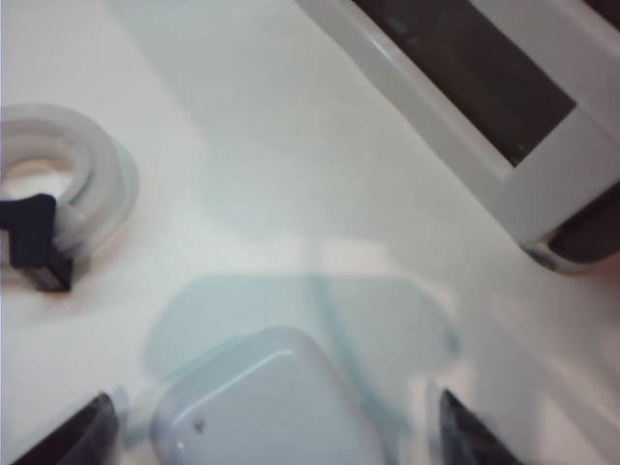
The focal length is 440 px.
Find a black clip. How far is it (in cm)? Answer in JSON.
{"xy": [26, 218], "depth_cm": 10.7}
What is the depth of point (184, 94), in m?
0.155
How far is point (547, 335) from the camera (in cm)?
13.6
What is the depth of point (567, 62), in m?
0.107
